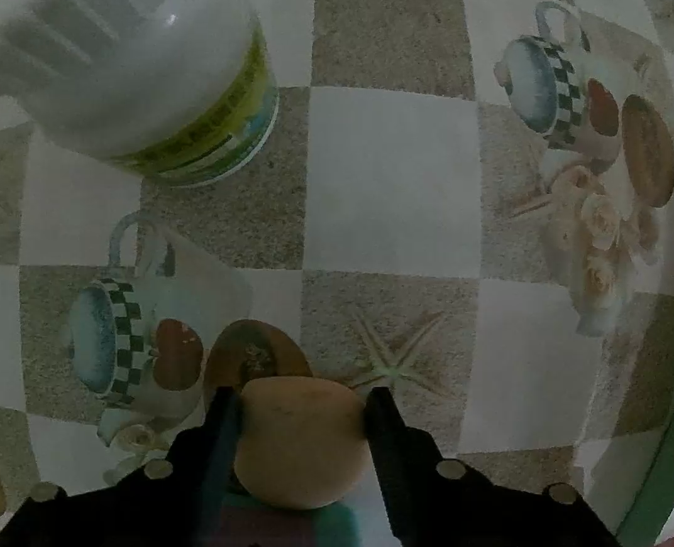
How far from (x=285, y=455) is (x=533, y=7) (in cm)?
21.1

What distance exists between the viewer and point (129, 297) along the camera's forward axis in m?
0.128

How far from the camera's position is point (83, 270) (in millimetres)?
127

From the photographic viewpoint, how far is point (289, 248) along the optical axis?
12.9cm

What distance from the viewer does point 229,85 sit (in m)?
0.073

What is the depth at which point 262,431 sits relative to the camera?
0.383ft

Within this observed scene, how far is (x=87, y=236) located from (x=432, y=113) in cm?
13.8

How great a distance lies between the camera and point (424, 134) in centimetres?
12.9

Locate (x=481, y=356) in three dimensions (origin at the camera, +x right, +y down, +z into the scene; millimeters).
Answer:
(53, 29, 131)

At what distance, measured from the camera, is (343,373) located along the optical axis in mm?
130

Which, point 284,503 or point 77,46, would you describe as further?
point 284,503

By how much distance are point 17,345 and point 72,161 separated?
8.5cm

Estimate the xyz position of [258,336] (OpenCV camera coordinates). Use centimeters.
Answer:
(-2.7, 2.2, 13.0)

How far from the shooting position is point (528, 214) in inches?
5.11

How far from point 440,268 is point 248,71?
0.288 ft

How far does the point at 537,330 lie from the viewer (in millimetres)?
131

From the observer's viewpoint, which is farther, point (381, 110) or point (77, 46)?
point (381, 110)

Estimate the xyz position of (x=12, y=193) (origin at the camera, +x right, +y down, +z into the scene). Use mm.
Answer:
(-142, -39, 123)

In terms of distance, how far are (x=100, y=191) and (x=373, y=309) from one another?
0.112 meters

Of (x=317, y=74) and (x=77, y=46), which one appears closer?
(x=77, y=46)

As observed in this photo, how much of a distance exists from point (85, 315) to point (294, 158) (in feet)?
0.330
